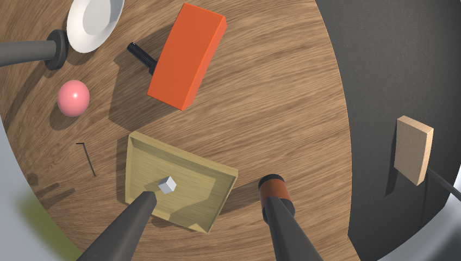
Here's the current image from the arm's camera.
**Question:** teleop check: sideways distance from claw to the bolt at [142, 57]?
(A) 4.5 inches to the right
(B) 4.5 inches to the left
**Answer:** B

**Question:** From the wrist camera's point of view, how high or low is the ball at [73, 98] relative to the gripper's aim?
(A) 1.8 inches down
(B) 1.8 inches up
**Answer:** B

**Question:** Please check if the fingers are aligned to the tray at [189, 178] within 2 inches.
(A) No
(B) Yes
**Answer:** A

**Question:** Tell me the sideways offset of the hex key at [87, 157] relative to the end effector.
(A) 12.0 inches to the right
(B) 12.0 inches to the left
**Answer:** B

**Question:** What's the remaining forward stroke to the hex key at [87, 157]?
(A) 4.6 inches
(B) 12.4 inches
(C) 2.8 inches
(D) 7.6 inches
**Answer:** D

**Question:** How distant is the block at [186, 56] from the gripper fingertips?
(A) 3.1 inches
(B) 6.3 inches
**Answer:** B

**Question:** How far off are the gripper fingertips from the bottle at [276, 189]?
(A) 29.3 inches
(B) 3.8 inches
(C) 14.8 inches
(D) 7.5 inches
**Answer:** D

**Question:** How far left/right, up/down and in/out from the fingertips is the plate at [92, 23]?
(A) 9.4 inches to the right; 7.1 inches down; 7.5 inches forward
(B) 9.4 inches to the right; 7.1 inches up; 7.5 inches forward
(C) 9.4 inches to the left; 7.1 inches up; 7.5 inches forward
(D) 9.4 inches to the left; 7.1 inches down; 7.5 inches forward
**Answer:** C

